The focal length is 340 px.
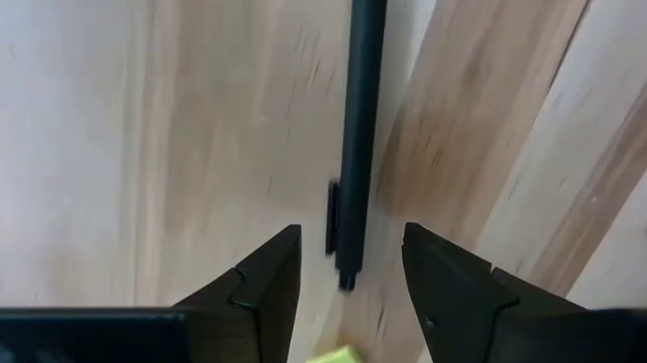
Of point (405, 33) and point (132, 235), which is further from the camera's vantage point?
point (132, 235)

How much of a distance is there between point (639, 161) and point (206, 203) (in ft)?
0.489

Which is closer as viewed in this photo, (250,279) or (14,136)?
(250,279)

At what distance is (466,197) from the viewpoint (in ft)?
0.383

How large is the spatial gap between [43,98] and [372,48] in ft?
0.353

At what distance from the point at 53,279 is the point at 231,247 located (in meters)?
0.075

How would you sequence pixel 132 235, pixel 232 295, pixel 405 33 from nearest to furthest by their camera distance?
pixel 232 295
pixel 405 33
pixel 132 235

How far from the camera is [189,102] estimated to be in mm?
109

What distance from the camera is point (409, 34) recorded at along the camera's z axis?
0.100 m

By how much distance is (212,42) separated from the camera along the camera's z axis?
4.06 inches

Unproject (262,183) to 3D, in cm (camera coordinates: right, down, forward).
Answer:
(-2.1, 0.1, 11.8)

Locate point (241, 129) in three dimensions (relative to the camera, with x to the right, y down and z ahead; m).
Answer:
(-0.027, -0.017, 0.112)

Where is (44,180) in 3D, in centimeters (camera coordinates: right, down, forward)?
(-10.0, 0.0, 12.0)

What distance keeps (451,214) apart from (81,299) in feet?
0.493

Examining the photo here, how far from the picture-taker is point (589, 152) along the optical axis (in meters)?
0.110

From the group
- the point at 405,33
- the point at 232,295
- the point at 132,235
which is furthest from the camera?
the point at 132,235

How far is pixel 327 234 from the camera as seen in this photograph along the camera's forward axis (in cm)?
12.1

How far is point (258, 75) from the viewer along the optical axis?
4.17 inches

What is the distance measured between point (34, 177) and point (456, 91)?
148 millimetres

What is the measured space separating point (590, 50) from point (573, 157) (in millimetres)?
33

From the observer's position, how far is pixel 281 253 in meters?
0.081

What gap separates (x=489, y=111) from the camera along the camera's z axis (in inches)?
4.21
